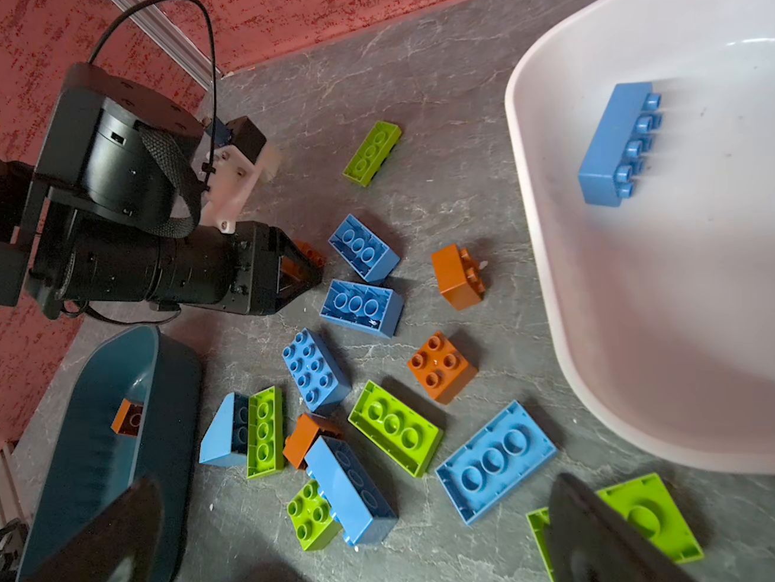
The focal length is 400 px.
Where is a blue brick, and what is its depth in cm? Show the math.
Position in the image: (510, 448)
Edges: (450, 498), (537, 425)
Size in the image = sqrt((537 - 450)**2 + (498 - 425)**2) = 114 px
Physical size ~ 6.4 cm
Depth = focal length * physical size / size in the image = 400 * 6.4 / 114 = 22.5 cm
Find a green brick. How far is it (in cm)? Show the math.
Position in the image: (396, 428)
Edges: (380, 448), (409, 408)
Size in the image = sqrt((409 - 380)**2 + (448 - 408)**2) = 49 px
Physical size ~ 3.3 cm
Depth = focal length * physical size / size in the image = 400 * 3.3 / 49 = 26.9 cm
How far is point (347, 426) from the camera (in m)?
0.303
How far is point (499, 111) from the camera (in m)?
0.341
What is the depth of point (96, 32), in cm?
68.7
